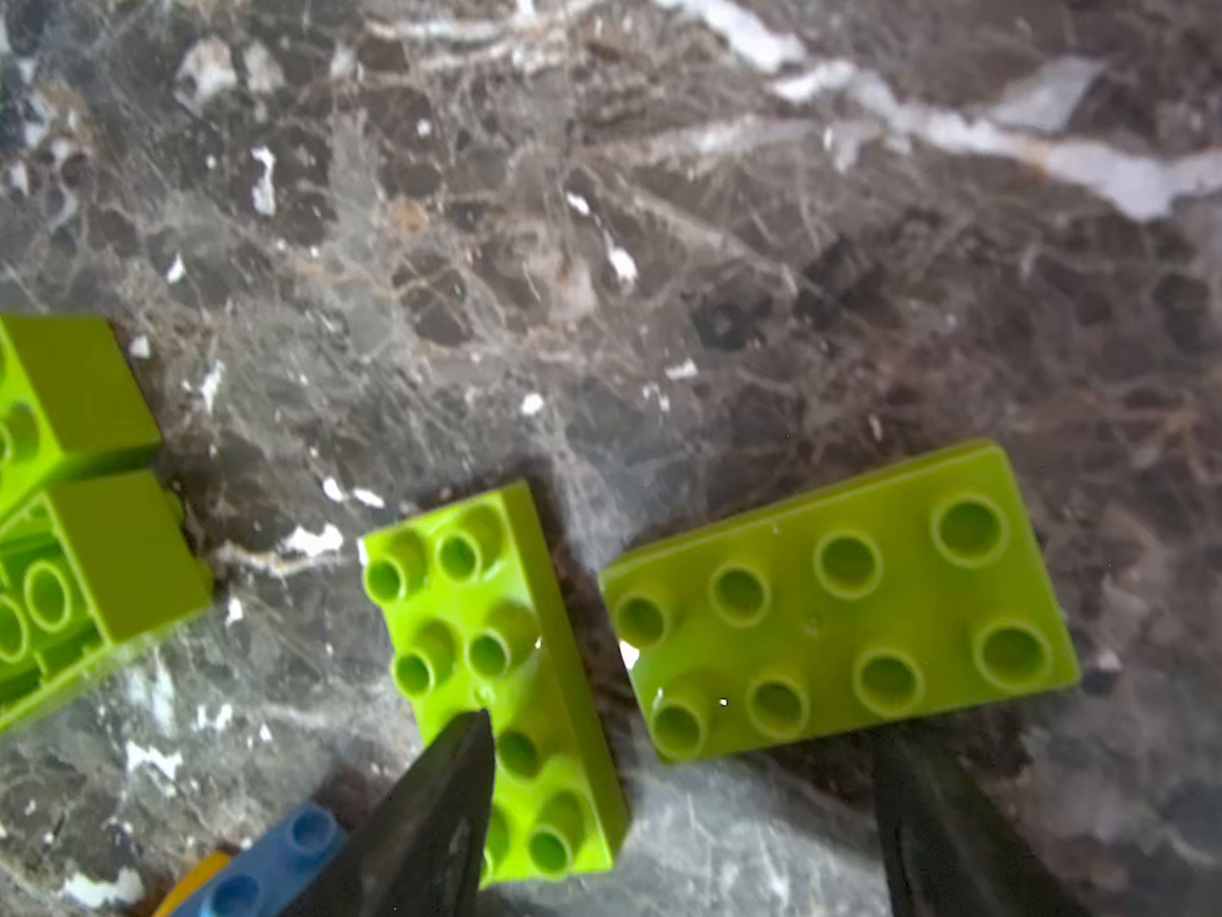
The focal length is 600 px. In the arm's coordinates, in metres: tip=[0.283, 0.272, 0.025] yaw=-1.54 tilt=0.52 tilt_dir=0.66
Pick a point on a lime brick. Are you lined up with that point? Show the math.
Lime brick: at (860, 606)
Where the gripper would land: (671, 744)
Gap right in the picture ≈ 0.028 m
Gap up in the picture ≈ 0.024 m
Picture right, in the arm's axes = (cos(yaw), sin(yaw)) = (cos(-1.54), sin(-1.54)) = (0.031, -1.000)
Picture up, in the arm's axes = (-sin(yaw), cos(yaw)) = (1.000, 0.031)
Move = gap right × picture right + gap up × picture up = 0.028 × (0.031, -1.000) + 0.024 × (1.000, 0.031) = (0.025, -0.027) m
Goal = tip + move = (0.283, 0.272) + (0.025, -0.027) = (0.308, 0.245) m
Length of the move = √(0.025² + (-0.027)²) = 0.037 m
Lined up (within 0.02 m)? 0.037 ≥ 0.02, so no
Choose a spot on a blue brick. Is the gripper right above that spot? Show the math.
Blue brick: at (264, 878)
Where the gripper would land: (671, 744)
Gap right in the picture ≈ -0.080 m
Gap up in the picture ≈ -0.037 m
Picture right, in the arm's axes = (cos(yaw), sin(yaw)) = (cos(-1.54), sin(-1.54)) = (0.031, -1.000)
Picture up, in the arm's axes = (-sin(yaw), cos(yaw)) = (1.000, 0.031)
Move = gap right × picture right + gap up × picture up = -0.080 × (0.031, -1.000) + (-0.037) × (1.000, 0.031) = (-0.039, 0.079) m
Goal = tip + move = (0.283, 0.272) + (-0.039, 0.079) = (0.244, 0.351) m
Length of the move = √((-0.039)² + 0.079²) = 0.088 m
Lined up (within 0.02 m)? 0.088 ≥ 0.02, so no
